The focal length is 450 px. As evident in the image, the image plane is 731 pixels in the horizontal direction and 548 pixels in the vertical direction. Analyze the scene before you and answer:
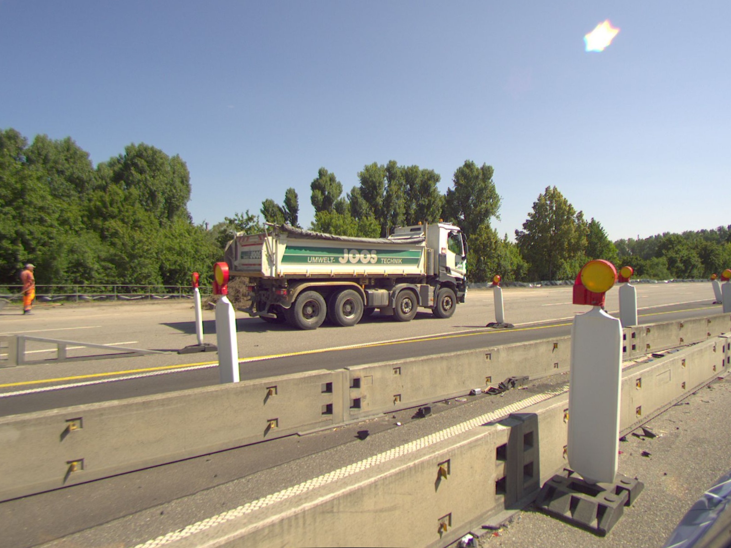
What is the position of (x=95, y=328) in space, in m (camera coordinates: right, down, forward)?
(-7.37, 1.44, 12.23)

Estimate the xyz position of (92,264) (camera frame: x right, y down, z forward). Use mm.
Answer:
(-16105, -520, 26468)

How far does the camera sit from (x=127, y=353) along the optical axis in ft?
27.7

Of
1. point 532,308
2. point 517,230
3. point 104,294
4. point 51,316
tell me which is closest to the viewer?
point 51,316

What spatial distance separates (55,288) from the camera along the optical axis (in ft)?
82.8

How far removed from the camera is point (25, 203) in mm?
26246

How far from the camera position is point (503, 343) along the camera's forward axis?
9899mm

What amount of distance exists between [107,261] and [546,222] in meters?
48.7

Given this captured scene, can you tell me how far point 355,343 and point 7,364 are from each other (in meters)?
6.35

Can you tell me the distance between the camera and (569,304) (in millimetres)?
22949

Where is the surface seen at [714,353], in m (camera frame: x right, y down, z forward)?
(4.70, 1.03, 6.22)

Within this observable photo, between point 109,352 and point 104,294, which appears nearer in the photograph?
point 109,352

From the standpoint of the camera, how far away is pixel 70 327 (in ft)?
40.9

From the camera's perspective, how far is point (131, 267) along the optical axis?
2872 centimetres

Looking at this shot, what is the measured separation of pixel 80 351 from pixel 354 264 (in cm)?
741

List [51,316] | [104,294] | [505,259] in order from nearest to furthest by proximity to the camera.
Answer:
[51,316]
[104,294]
[505,259]

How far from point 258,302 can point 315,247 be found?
9.29ft

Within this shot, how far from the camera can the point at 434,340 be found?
34.5 ft

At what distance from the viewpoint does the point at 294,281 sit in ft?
42.8

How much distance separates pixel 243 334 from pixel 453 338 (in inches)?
205

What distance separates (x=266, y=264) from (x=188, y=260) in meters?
22.5

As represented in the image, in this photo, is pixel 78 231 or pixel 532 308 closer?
pixel 532 308

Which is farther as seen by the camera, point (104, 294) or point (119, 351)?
point (104, 294)
